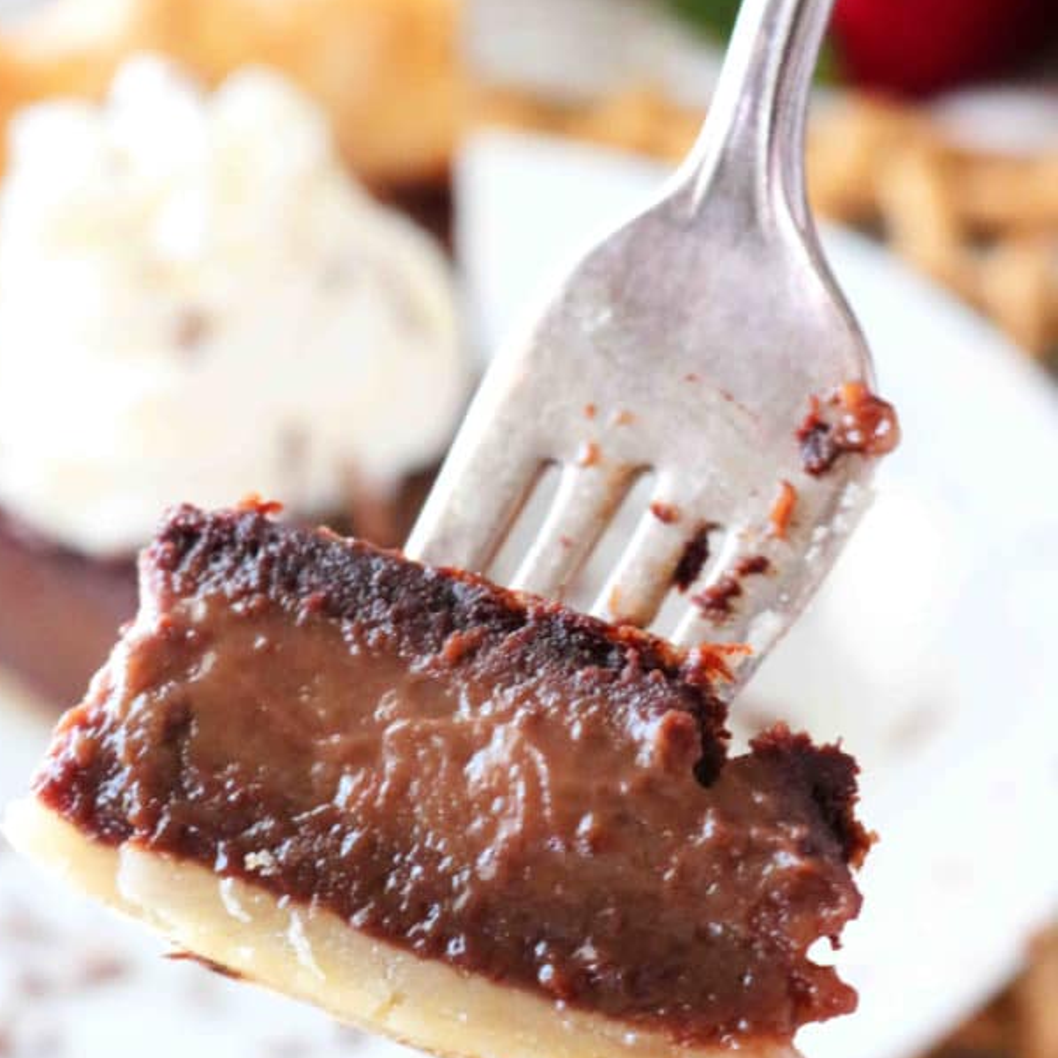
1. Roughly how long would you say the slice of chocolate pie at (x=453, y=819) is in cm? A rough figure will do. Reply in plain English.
around 5 centimetres
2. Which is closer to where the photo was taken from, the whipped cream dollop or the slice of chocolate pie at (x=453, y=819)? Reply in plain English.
The slice of chocolate pie sits closer.
